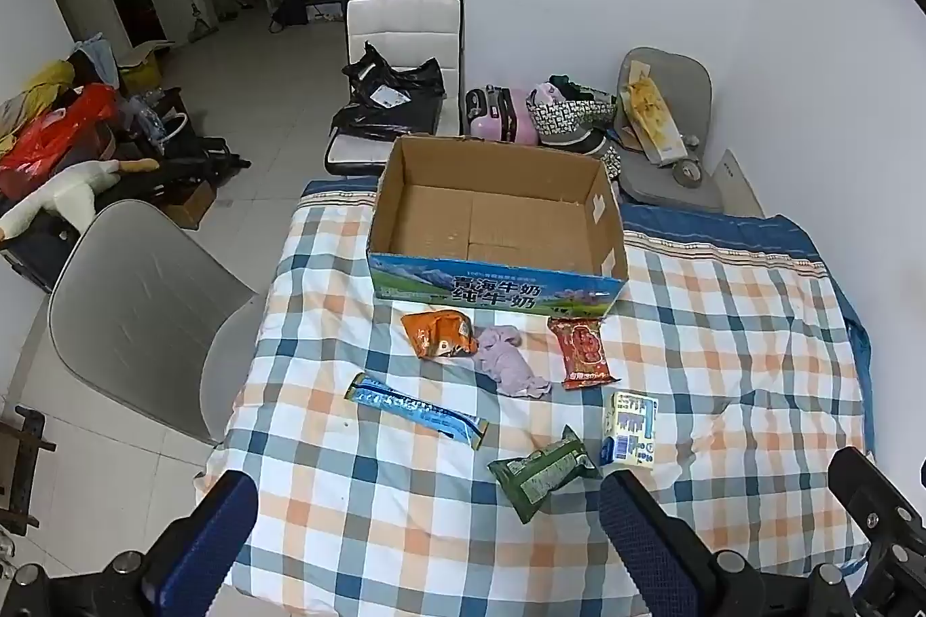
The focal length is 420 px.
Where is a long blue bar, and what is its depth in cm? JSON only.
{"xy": [416, 410], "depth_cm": 51.8}
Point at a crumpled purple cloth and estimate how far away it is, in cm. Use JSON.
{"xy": [508, 360], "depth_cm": 54.9}
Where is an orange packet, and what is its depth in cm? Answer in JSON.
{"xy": [440, 332], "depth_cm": 56.7}
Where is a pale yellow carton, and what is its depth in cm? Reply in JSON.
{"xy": [630, 429], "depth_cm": 47.8}
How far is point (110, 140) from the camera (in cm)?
134.4
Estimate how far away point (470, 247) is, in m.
0.647
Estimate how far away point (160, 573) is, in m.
0.066
